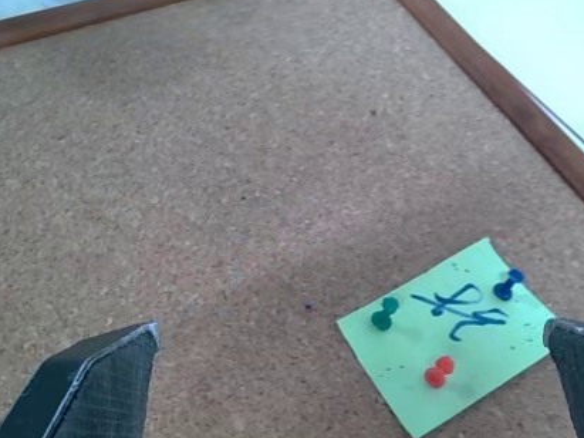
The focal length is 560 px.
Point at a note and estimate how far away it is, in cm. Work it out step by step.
Pixel: (448, 332)
Edge pixels: (415, 277), (490, 392)
Size in pixels = sqrt((490 - 415)^2 + (392 - 277)^2) = 137 px
Physical size ≈ 5.1 cm
Distance = focal length * physical size / size in pixels = 560 * 5.1 / 137 = 20.8 cm
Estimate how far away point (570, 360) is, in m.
0.09
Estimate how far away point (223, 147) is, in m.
0.25
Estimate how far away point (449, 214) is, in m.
0.23
